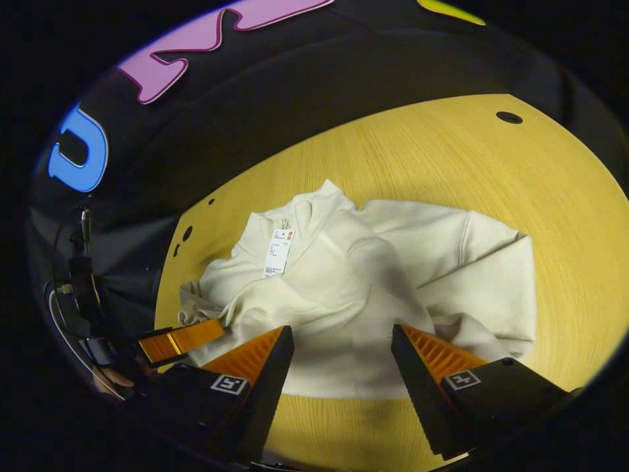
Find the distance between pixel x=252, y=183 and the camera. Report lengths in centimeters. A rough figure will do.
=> 48
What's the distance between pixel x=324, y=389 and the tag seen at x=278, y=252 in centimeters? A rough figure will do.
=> 21
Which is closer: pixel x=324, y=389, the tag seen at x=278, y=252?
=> pixel x=324, y=389
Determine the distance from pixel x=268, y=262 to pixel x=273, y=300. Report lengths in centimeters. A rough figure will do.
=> 7
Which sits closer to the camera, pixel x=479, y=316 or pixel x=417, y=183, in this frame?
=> pixel x=479, y=316
